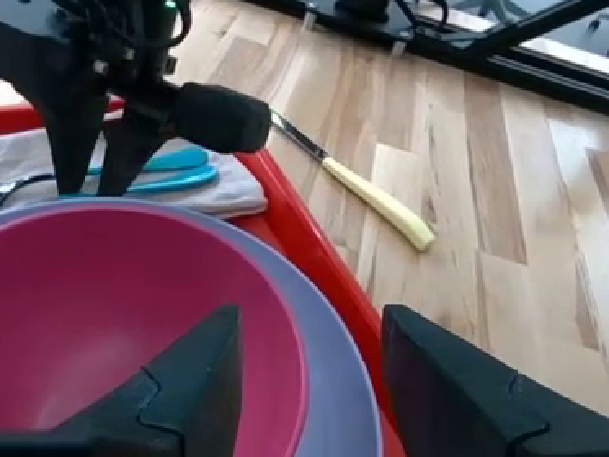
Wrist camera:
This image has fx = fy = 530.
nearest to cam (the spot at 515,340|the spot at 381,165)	spot at 515,340
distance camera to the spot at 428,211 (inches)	17
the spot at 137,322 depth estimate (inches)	10
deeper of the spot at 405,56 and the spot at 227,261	spot at 405,56
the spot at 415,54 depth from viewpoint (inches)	25
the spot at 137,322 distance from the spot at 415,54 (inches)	20
